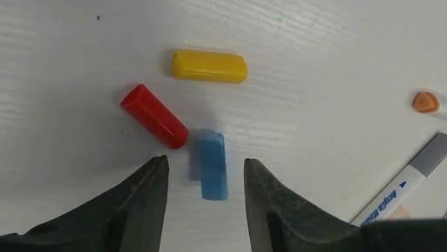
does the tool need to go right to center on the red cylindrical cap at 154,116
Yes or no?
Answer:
No
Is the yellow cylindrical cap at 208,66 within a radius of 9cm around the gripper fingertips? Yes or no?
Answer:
Yes
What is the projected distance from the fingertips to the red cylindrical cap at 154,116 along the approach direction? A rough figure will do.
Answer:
Around 1cm to go.
